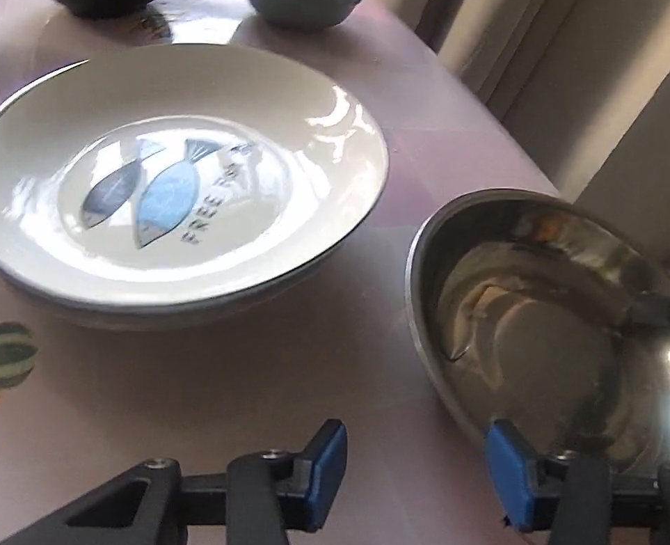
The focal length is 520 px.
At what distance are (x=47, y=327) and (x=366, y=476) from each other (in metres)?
0.137

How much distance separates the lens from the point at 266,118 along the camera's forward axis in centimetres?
27.1

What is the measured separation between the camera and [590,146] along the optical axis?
2.566ft

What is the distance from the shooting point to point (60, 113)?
23.1 centimetres

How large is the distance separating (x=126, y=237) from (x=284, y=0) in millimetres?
275

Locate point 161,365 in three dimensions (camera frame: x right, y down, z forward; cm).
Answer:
(-6.7, 3.4, 18.9)

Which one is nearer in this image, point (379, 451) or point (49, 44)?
point (379, 451)

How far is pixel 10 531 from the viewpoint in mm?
131

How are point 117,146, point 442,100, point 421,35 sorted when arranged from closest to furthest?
point 117,146, point 442,100, point 421,35

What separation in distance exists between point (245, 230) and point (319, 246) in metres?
0.056

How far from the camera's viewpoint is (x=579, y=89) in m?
0.773

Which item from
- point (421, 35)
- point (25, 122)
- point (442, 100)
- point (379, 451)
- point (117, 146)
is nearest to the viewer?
point (379, 451)

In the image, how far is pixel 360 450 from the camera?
187mm

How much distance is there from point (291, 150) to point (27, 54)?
0.763 feet

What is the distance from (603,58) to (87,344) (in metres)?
0.841

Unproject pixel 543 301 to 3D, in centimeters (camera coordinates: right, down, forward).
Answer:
(10.8, 1.5, 25.5)

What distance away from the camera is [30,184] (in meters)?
0.209

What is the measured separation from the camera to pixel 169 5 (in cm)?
40.7

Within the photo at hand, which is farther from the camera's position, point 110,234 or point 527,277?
point 527,277

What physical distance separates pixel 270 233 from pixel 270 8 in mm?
274

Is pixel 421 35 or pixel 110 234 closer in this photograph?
pixel 110 234

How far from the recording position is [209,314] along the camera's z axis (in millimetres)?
162

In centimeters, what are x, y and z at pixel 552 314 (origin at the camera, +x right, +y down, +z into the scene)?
(11.2, 2.1, 25.1)
